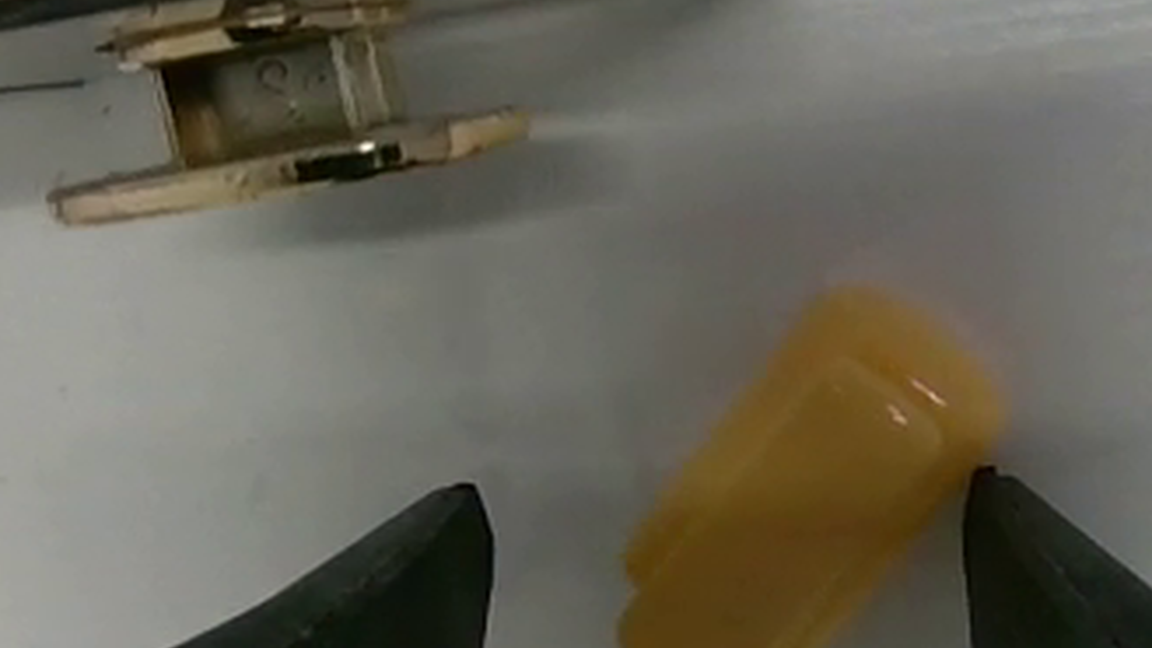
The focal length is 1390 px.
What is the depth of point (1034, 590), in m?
0.111
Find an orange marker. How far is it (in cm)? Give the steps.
Location: (873, 418)
Edge pixels: (712, 436), (884, 574)
Size in the image = sqrt((884 - 712)^2 + (574 - 436)^2) = 221 px
Real size ≈ 2.3 cm
Depth = focal length * real size / size in the image = 1390 * 2.3 / 221 = 14.5 cm
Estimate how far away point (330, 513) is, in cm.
16.1
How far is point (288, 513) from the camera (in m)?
0.162
